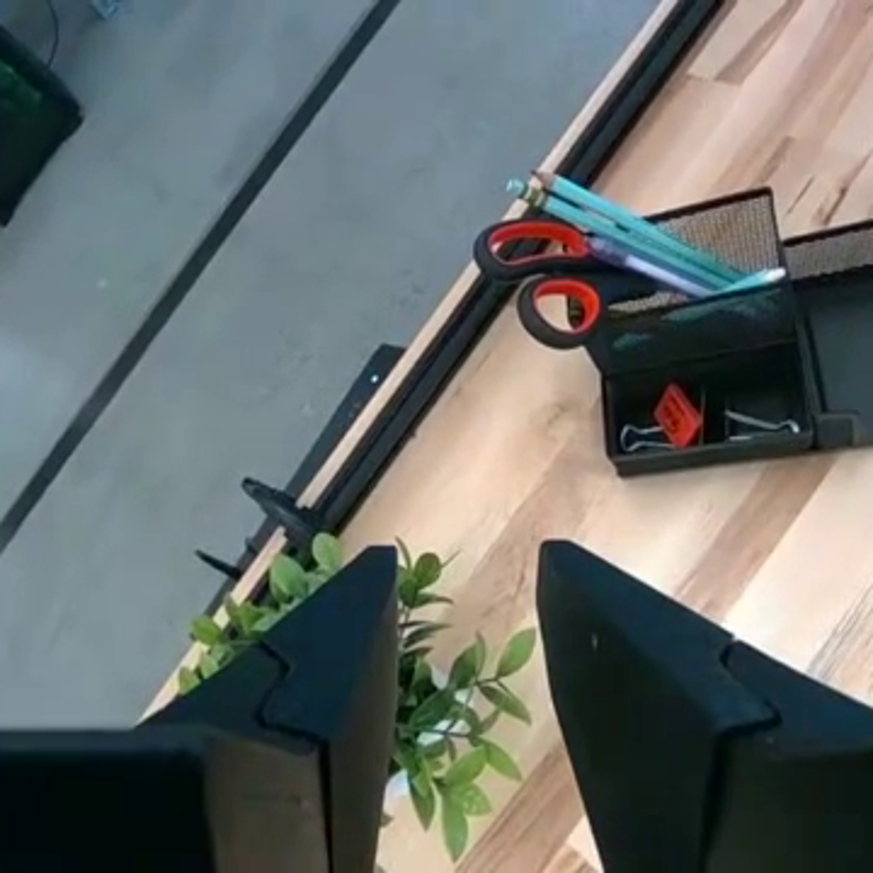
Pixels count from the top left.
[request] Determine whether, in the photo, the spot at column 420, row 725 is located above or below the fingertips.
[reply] The spot at column 420, row 725 appears below the fingertips in the photo.
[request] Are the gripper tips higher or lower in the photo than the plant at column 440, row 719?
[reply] In the photo, the gripper tips appear higher than the plant at column 440, row 719.
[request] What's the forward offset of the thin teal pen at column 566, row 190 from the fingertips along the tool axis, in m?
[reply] 0.286m from the fingertips.
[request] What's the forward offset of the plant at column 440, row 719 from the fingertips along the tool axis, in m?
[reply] 0.190m from the fingertips.
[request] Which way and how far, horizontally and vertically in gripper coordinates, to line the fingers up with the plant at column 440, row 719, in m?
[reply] It's 0.007m to the right and 0.179m down.
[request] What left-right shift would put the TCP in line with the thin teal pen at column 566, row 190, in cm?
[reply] 6.6cm to the right.
